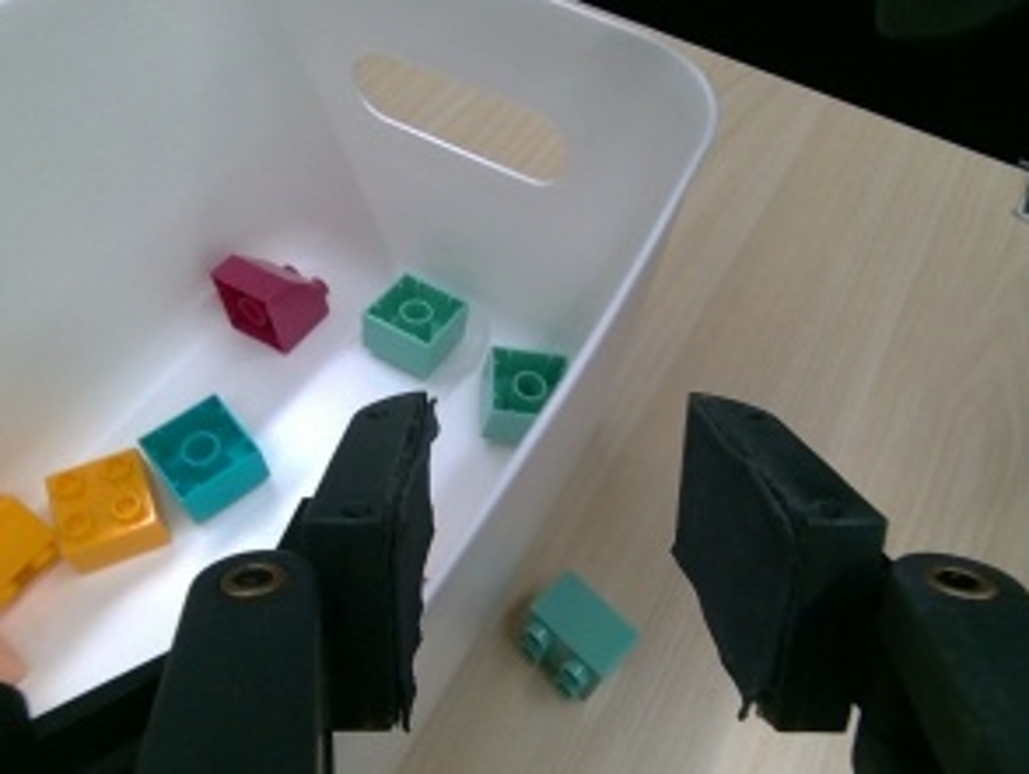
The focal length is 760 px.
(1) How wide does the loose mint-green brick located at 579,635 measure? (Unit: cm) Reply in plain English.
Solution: The loose mint-green brick located at 579,635 is roughly 3.2cm across.
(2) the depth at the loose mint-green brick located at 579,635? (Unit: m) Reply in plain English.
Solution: The loose mint-green brick located at 579,635 is at a depth of 0.236m.
